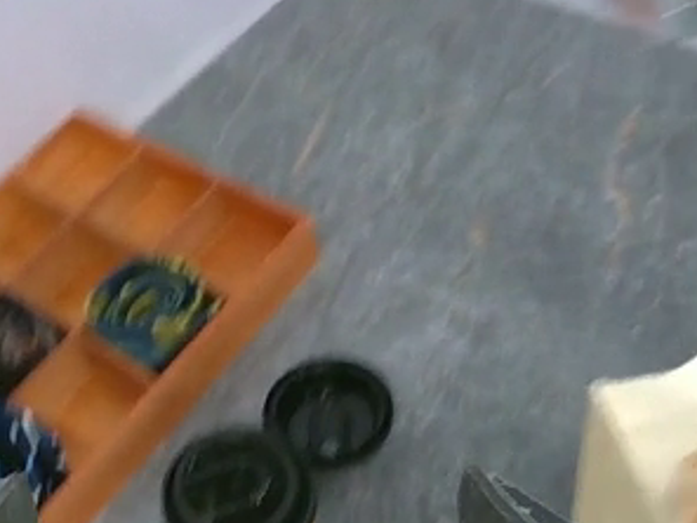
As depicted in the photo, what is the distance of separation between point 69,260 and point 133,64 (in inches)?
8.40

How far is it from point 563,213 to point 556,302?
86mm

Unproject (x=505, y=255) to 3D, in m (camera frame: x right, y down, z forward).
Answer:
(0.117, -0.003, 0.724)

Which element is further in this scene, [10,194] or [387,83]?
[387,83]

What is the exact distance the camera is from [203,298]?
663mm

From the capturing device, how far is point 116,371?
662 millimetres

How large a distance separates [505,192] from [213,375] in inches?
10.92

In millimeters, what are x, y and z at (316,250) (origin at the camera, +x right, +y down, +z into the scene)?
(-26, -7, 730)

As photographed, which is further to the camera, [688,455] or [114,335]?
[114,335]

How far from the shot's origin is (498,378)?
0.655 metres

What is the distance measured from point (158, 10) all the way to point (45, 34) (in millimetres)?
122

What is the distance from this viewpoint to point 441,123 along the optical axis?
0.820 m

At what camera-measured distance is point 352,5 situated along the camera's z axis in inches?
36.84

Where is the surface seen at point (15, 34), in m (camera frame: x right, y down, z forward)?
(-0.265, -0.180, 0.737)

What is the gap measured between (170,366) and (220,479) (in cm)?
15.3

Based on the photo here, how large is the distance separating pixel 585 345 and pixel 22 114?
0.487 meters

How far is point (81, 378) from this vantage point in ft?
2.223

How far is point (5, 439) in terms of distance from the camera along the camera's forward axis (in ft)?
1.923

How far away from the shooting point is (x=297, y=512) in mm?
499

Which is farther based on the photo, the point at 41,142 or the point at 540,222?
the point at 41,142

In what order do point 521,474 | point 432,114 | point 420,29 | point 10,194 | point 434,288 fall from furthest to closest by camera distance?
point 420,29, point 432,114, point 10,194, point 434,288, point 521,474

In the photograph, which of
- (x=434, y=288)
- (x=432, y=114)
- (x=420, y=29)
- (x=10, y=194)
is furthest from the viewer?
(x=420, y=29)

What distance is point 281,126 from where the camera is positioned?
0.841 m
